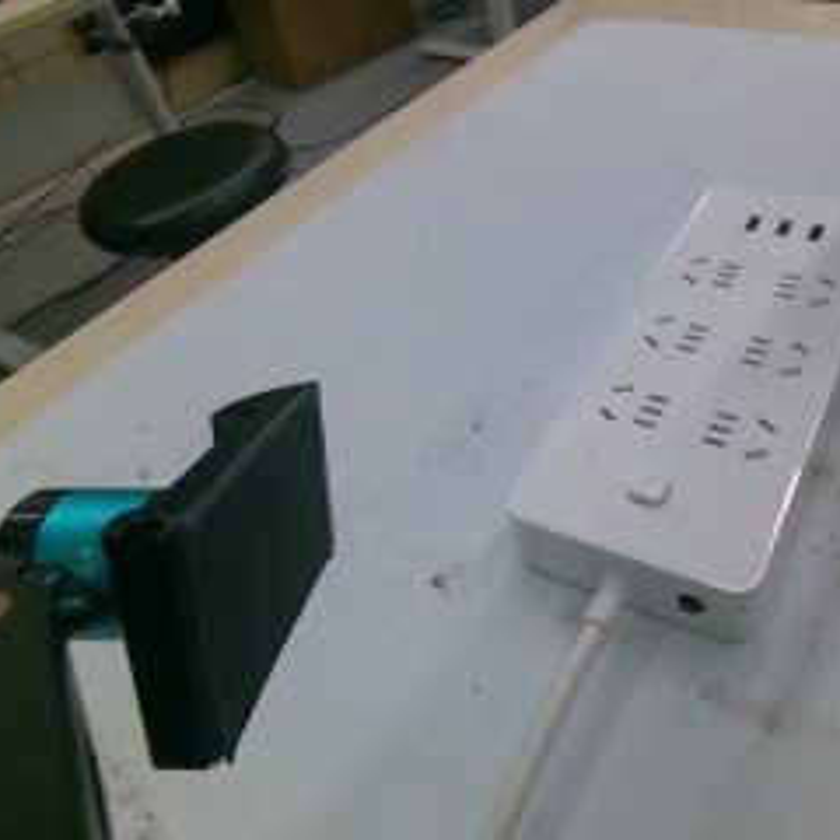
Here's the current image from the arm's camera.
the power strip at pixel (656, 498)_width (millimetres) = 84
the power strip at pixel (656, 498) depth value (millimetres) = 243
